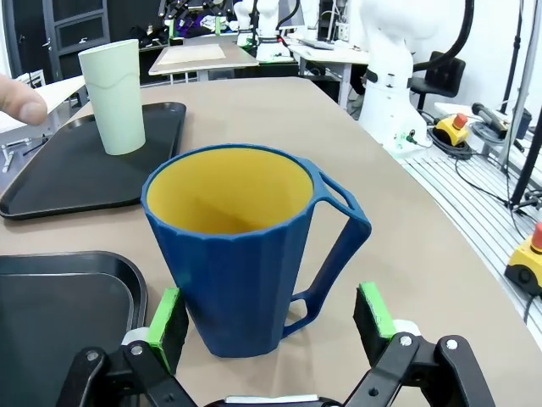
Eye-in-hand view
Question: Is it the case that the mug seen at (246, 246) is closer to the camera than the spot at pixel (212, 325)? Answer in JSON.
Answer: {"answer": true}

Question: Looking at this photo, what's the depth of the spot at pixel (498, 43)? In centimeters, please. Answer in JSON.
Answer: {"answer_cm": 170.9}

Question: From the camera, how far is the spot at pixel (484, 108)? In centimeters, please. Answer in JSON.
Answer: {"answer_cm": 81.1}

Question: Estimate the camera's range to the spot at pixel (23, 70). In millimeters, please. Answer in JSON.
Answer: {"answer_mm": 3266}

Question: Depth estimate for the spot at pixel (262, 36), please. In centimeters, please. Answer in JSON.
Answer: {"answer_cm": 155.1}

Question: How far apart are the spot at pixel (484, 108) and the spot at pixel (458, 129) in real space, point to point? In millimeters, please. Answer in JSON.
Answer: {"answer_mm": 215}

